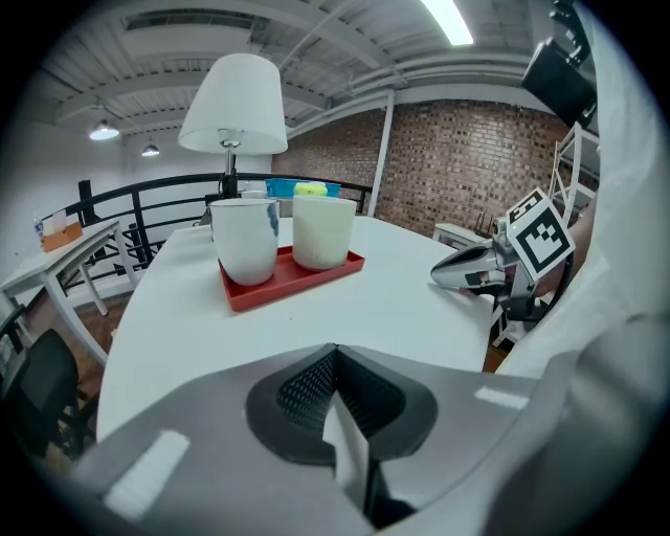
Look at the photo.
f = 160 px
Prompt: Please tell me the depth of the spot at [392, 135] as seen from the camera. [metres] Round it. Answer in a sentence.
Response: The spot at [392, 135] has a depth from the camera of 1.93 metres.

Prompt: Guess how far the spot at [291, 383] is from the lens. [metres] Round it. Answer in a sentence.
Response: In this image, the depth of the spot at [291, 383] is roughly 0.06 metres.

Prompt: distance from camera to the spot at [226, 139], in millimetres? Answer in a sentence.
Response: Seen from the camera, the spot at [226, 139] lies at a depth of 217 millimetres.

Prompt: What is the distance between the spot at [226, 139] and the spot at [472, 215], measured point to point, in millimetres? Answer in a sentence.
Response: The spot at [472, 215] lies at a distance from the spot at [226, 139] of about 2206 millimetres.

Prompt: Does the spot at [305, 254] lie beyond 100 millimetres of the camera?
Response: Yes.

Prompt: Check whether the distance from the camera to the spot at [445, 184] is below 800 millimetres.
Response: No.

